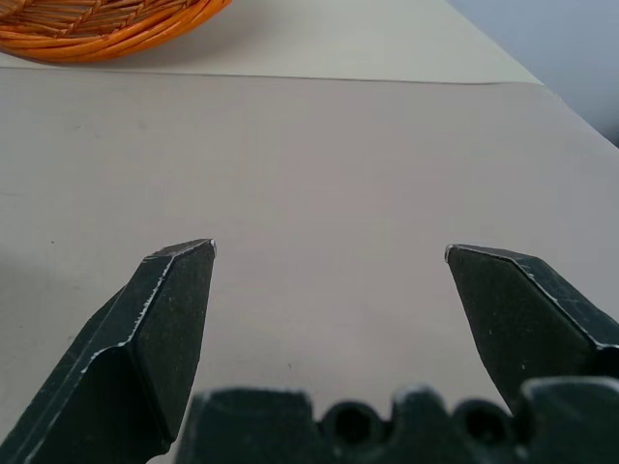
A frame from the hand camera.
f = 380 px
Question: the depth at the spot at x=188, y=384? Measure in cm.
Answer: 7.6 cm

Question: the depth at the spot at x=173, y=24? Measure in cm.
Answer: 27.7 cm

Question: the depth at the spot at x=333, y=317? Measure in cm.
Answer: 15.5 cm

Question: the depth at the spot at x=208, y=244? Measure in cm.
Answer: 9.6 cm

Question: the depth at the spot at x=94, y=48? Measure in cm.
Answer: 26.7 cm

